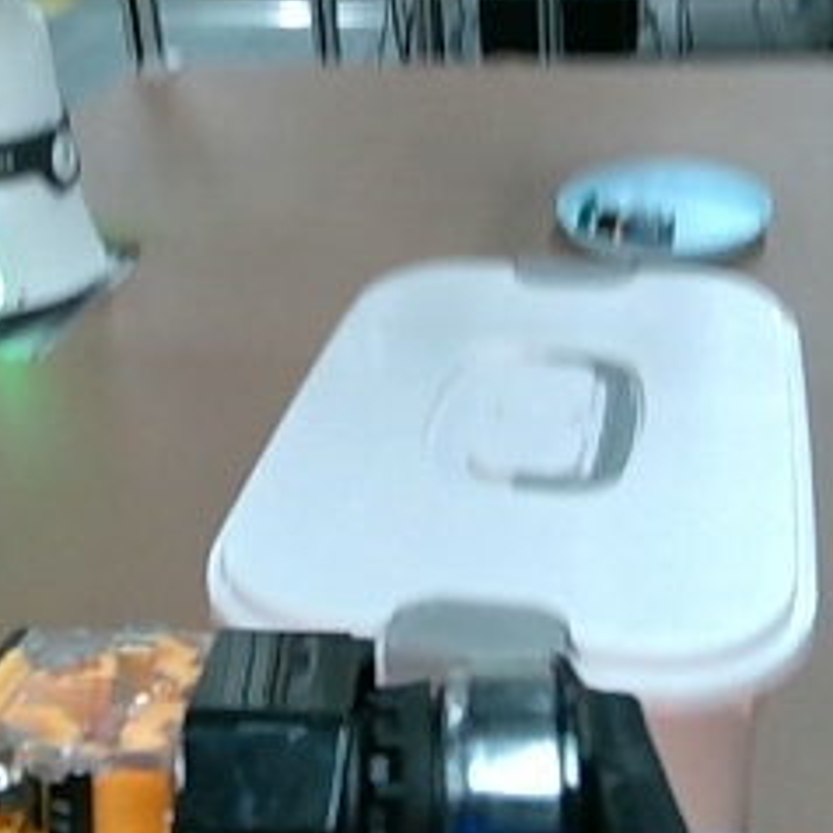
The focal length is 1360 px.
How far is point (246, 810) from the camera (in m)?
0.130
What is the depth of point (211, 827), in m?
0.129
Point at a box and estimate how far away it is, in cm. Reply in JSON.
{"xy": [568, 439], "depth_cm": 60.4}
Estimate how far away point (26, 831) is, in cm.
13.1
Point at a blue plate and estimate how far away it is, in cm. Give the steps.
Position in the image: (656, 204)
Endpoints: (558, 208), (771, 208)
Size in the image = 771 - 558 = 213 px
Real size: about 18.3 cm
Distance = focal length * real size / size in the image = 1360 * 18.3 / 213 = 116.8 cm
